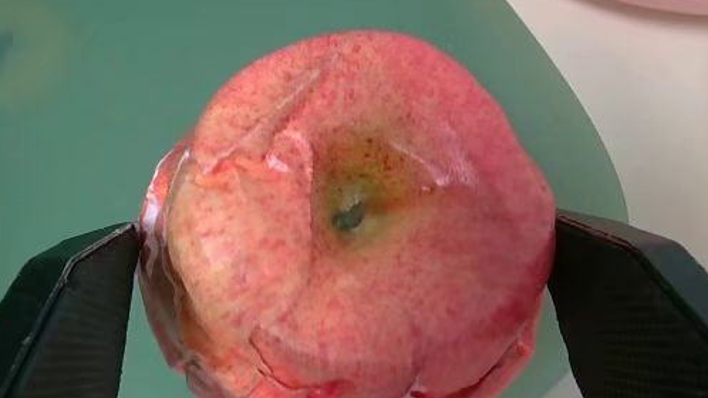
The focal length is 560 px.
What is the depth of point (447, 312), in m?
0.079
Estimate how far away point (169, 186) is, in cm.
8.6
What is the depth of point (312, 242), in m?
0.079
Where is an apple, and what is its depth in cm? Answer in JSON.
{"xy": [347, 223], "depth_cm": 8.3}
